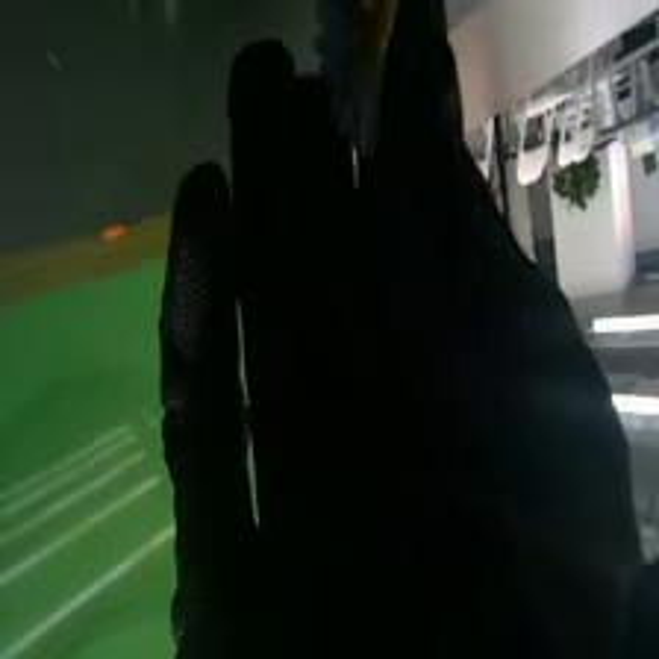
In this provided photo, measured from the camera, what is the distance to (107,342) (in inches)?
13.57
